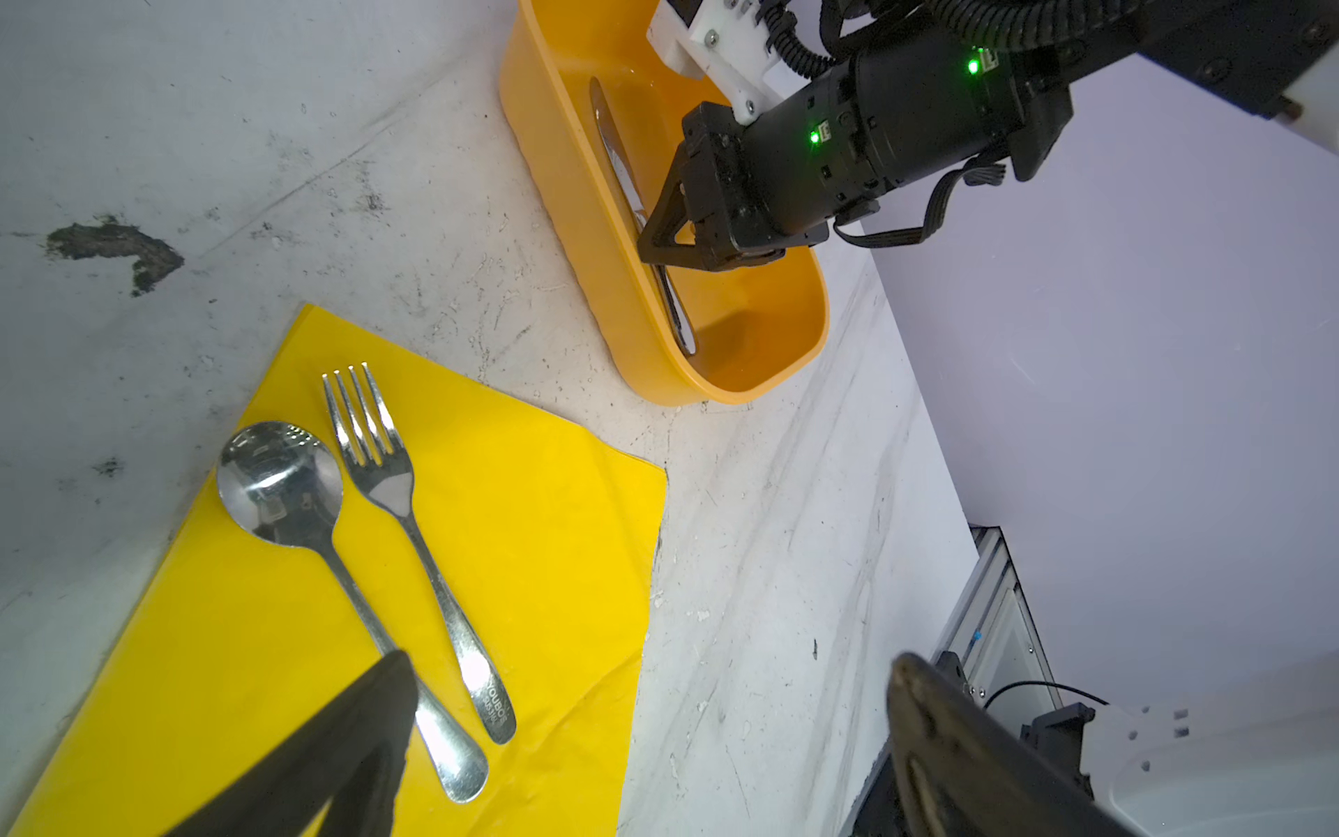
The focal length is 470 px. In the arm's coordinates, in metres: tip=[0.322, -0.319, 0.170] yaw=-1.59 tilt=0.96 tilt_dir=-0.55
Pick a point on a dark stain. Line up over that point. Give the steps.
Dark stain: pixel (114, 239)
Where the gripper would land: (457, 628)
Offset right in the picture ≈ -0.132 m
Offset up in the picture ≈ 0.128 m
Picture right, in the arm's axes = (cos(yaw), sin(yaw)) = (cos(-1.59), sin(-1.59)) = (-0.019, -1.000)
Picture up, in the arm's axes = (-sin(yaw), cos(yaw)) = (1.000, -0.019)
Move = offset right × picture right + offset up × picture up = -0.132 × (-0.019, -1.000) + 0.128 × (1.000, -0.019) = (0.131, 0.130) m
Goal = tip + move = (0.322, -0.319) + (0.131, 0.130) = (0.453, -0.189) m
Distance to move = √(0.131² + 0.130²) = 0.185 m
Lined up already (within 0.02 m)? 0.185 ≥ 0.02, so no
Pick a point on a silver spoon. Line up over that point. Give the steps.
Silver spoon: pixel (281, 486)
Where the gripper would land: (457, 628)
Offset right in the picture ≈ -0.070 m
Offset up in the picture ≈ 0.050 m
Picture right, in the arm's axes = (cos(yaw), sin(yaw)) = (cos(-1.59), sin(-1.59)) = (-0.019, -1.000)
Picture up, in the arm's axes = (-sin(yaw), cos(yaw)) = (1.000, -0.019)
Move = offset right × picture right + offset up × picture up = -0.070 × (-0.019, -1.000) + 0.050 × (1.000, -0.019) = (0.051, 0.069) m
Goal = tip + move = (0.322, -0.319) + (0.051, 0.069) = (0.373, -0.250) m
Distance to move = √(0.051² + 0.069²) = 0.086 m
Lined up already (within 0.02 m)? 0.086 ≥ 0.02, so no
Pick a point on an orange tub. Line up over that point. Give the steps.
Orange tub: pixel (755, 309)
Where the gripper would land: (457, 628)
Offset right in the picture ≈ 0.193 m
Offset up in the picture ≈ 0.201 m
Picture right, in the arm's axes = (cos(yaw), sin(yaw)) = (cos(-1.59), sin(-1.59)) = (-0.019, -1.000)
Picture up, in the arm's axes = (-sin(yaw), cos(yaw)) = (1.000, -0.019)
Move = offset right × picture right + offset up × picture up = 0.193 × (-0.019, -1.000) + 0.201 × (1.000, -0.019) = (0.197, -0.197) m
Goal = tip + move = (0.322, -0.319) + (0.197, -0.197) = (0.519, -0.516) m
Distance to move = √(0.197² + (-0.197)²) = 0.279 m
Lined up already (within 0.02 m)? 0.279 ≥ 0.02, so no
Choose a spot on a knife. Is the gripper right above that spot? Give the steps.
Knife: pixel (616, 144)
Where the gripper would land: (457, 628)
Offset right in the picture ≈ 0.069 m
Offset up in the picture ≈ 0.282 m
Picture right, in the arm's axes = (cos(yaw), sin(yaw)) = (cos(-1.59), sin(-1.59)) = (-0.019, -1.000)
Picture up, in the arm's axes = (-sin(yaw), cos(yaw)) = (1.000, -0.019)
Move = offset right × picture right + offset up × picture up = 0.069 × (-0.019, -1.000) + 0.282 × (1.000, -0.019) = (0.281, -0.074) m
Goal = tip + move = (0.322, -0.319) + (0.281, -0.074) = (0.603, -0.393) m
Distance to move = √(0.281² + (-0.074)²) = 0.291 m
Lined up (within 0.02 m)? 0.291 ≥ 0.02, so no
